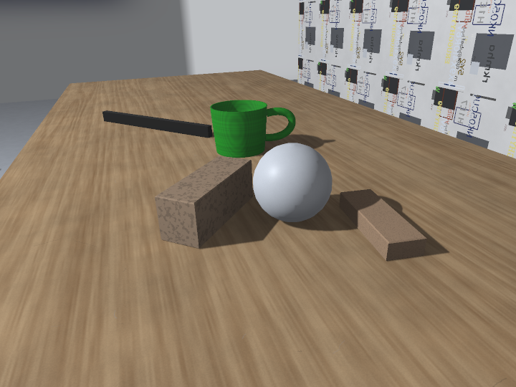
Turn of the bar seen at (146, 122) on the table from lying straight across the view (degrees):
31
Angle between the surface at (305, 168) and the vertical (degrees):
40
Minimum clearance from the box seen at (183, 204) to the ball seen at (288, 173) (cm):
1.6
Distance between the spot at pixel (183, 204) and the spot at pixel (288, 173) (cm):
8.2
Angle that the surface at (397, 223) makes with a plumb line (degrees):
90
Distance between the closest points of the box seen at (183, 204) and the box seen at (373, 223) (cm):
8.4
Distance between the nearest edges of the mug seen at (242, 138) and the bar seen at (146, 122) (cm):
4.3
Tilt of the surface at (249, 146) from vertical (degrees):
5
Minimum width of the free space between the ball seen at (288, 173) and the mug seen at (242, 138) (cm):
13.2
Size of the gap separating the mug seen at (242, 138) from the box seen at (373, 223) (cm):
16.7
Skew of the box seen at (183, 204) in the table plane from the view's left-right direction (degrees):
66
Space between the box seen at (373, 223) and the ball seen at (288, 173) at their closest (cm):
1.7
